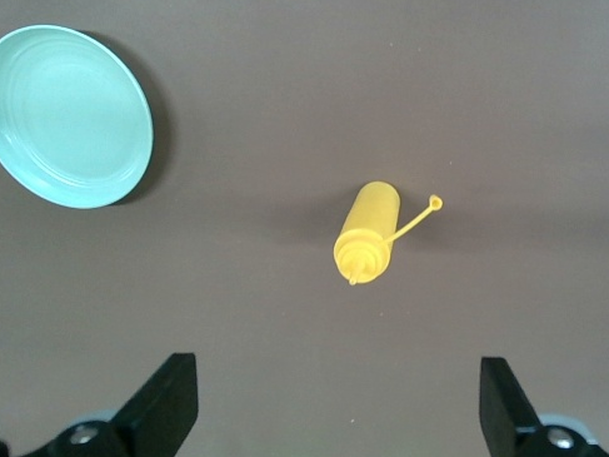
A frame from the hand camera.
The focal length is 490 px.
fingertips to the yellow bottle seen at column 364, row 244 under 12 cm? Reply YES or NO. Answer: NO.
